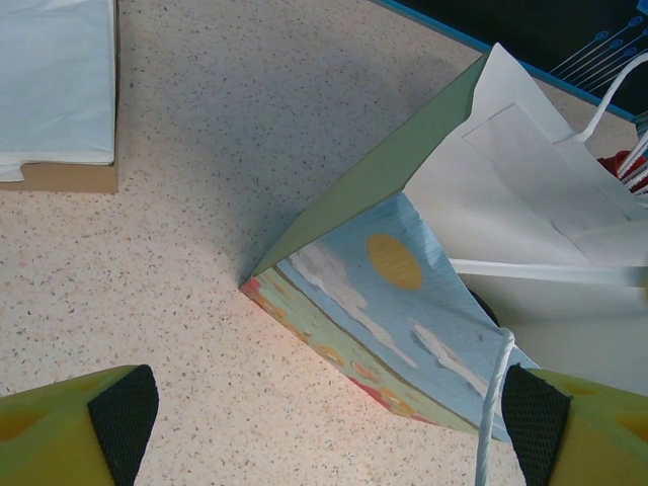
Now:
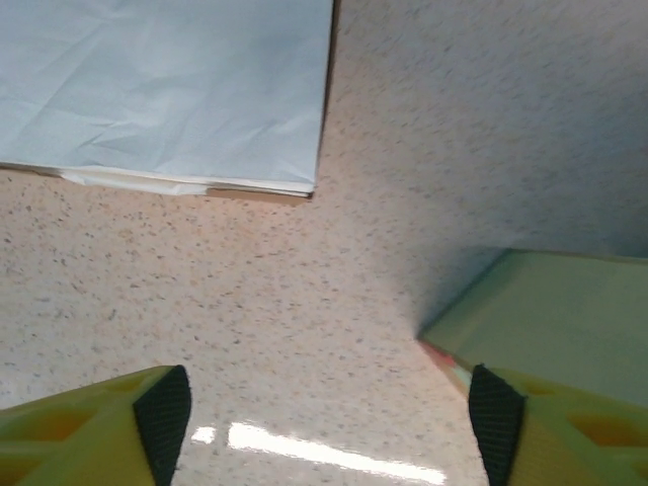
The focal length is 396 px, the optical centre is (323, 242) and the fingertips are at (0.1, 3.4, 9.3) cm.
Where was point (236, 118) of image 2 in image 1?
[41, 111]
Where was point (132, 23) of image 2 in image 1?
out of view
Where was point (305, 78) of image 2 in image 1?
[95, 83]
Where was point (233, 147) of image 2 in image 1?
[39, 131]
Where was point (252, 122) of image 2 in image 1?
[54, 113]
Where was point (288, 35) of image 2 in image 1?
[79, 57]
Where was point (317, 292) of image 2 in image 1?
[143, 260]
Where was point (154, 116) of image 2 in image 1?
out of view
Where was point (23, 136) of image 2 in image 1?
out of view
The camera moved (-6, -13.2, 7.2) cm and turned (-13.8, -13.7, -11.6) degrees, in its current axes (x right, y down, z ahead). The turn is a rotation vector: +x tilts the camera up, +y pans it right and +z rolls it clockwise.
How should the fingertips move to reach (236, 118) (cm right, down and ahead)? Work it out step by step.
In image 1: (41, 111)
Lens distortion: small
Without the rotation = (41, 111) rotated by (13.8, 13.7, 11.6) degrees = (179, -28)
Disparity in y = -28 - 118 = -146 px
Pixels from centre = -28 - 242 = -270 px
Depth = (focal length · move down - pixels from centre · move ahead) / disparity = (396 · (-13.2) - (-270) · 7.2) / (-146) = (-5227.2 - (-1944)) / (-146) = -3283.2 / (-146) = 22.5 cm
Right of the camera = (x - centre x) · depth / focal length = (236 - 323) · 22.5 / 396 = -4.9 cm
Down from the camera = (y - centre y) · depth / focal length = (118 - 242) · 22.5 / 396 = -7.0 cm
Offset = (right, down, depth) - fingertips = (-4.9, -7.0, 22.5) - (0.1, 3.4, 9.3) = (-5.0, -10.4, 13.2) cm
Between the fingers? no
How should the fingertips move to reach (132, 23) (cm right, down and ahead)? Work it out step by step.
In image 1: out of view, so can't triangulate
Depth by eye ≈ 21.1 cm
Right of the camera ≈ -10.4 cm
Down from the camera ≈ -11.8 cm
Offset = (right, down, depth) - fingertips = (-10.4, -11.8, 21.1) - (0.1, 3.4, 9.3) = (-10.5, -15.2, 11.8) cm
Between the fingers? no
